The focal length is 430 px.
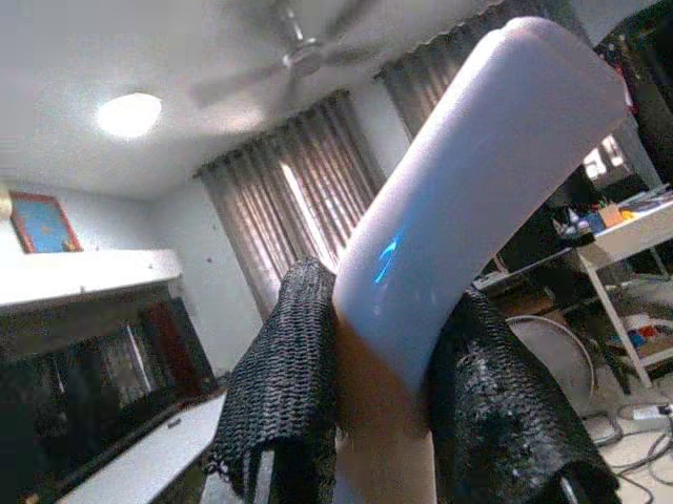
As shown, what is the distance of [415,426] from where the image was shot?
0.07 m

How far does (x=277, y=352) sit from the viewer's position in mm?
63

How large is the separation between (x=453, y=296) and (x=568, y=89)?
0.04 metres

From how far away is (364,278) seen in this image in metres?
0.07

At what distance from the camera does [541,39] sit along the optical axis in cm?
6.3

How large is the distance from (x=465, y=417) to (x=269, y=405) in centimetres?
2.7

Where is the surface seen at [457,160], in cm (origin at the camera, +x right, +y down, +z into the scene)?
(1.9, -1.4, 6.8)

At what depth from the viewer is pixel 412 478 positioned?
0.258 ft

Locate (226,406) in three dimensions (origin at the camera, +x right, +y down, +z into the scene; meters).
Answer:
(-0.016, 0.023, 0.062)

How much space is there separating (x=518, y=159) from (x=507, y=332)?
0.03 metres

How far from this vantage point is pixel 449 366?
0.07 meters

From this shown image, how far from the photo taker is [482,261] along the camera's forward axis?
7.2 centimetres

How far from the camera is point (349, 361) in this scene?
2.96 inches

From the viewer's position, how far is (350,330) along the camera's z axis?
0.246 feet

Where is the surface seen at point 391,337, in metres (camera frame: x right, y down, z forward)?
(0.009, 0.015, 0.071)
